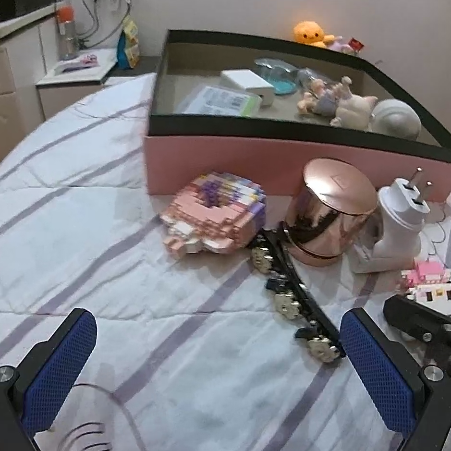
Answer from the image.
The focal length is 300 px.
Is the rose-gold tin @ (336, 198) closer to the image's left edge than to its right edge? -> No
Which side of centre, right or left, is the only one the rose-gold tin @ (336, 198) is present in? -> Right
